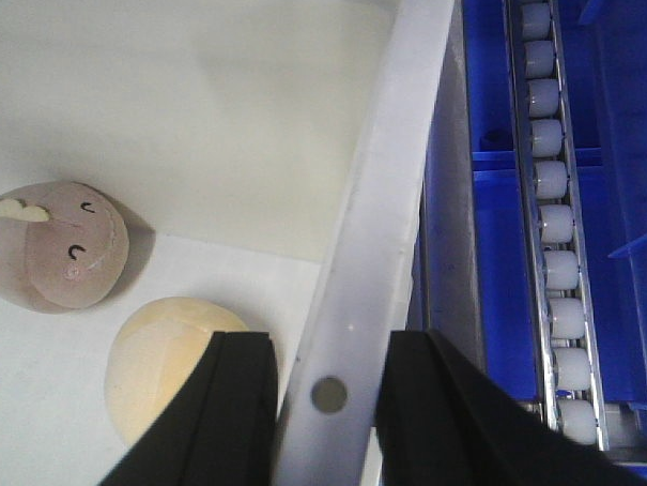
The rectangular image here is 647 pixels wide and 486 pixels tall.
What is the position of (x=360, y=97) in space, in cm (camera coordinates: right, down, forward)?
(1.3, -5.2, 18.8)

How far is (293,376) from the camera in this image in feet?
0.31

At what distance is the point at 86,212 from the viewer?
0.33 meters

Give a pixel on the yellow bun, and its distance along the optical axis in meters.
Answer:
(168, 364), 0.287 meters

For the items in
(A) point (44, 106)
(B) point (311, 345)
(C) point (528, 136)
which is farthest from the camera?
(C) point (528, 136)

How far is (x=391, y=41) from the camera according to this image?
0.13 m

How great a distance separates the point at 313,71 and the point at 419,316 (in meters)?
0.22

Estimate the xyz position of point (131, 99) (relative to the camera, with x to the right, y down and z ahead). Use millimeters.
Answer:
(-83, -63, 231)

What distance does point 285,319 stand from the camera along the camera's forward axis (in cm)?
35.1

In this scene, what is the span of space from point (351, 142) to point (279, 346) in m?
0.17

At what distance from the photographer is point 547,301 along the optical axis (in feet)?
1.30

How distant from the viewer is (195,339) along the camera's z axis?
29.1 centimetres

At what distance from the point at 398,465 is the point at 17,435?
1.113 ft

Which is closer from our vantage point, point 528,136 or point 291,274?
point 291,274

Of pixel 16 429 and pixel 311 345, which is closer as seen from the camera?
pixel 311 345

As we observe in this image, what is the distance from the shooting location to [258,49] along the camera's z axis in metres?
0.17

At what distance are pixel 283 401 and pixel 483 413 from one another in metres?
0.03

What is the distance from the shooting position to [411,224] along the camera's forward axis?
0.11 m
